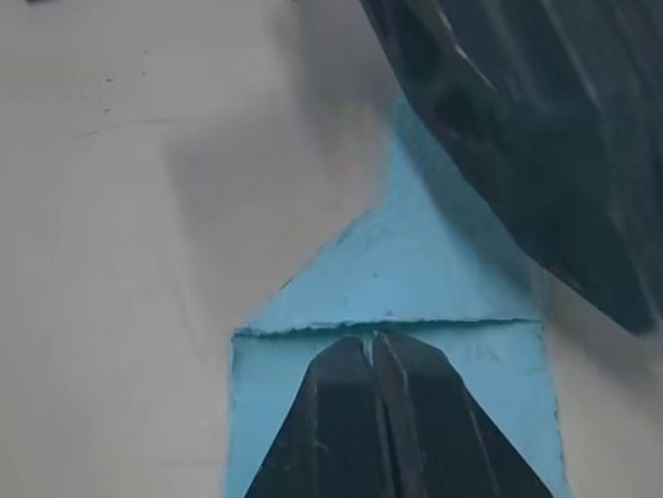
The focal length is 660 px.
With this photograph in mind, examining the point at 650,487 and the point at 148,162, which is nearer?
the point at 650,487

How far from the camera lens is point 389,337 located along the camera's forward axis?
0.283ft

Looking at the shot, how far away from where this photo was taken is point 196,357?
121mm

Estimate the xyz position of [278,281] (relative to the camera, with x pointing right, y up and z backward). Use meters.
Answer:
(-0.010, -0.006, -0.125)

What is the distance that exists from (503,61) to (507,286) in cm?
4.0

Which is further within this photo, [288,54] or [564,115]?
[288,54]

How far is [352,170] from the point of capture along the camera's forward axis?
0.462 ft

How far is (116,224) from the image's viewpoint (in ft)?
0.484

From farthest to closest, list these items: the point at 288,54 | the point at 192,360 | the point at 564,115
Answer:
1. the point at 288,54
2. the point at 192,360
3. the point at 564,115

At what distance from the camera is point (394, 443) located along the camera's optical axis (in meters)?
0.068

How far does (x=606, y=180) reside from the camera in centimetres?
8.7

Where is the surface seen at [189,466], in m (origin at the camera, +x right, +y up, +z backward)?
(-0.024, -0.037, -0.110)

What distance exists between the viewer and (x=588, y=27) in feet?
0.281

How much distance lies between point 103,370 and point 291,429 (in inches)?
2.56

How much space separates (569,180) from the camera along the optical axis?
90mm

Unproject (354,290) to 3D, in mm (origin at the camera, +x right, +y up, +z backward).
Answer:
(4, -7, -117)

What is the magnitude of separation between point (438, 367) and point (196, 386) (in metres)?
0.055

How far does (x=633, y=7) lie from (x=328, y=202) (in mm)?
67

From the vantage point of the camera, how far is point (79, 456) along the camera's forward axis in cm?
11.4

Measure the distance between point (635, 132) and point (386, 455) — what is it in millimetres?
53

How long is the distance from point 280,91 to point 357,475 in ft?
0.390

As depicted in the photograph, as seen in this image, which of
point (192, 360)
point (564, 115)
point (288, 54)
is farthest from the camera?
point (288, 54)
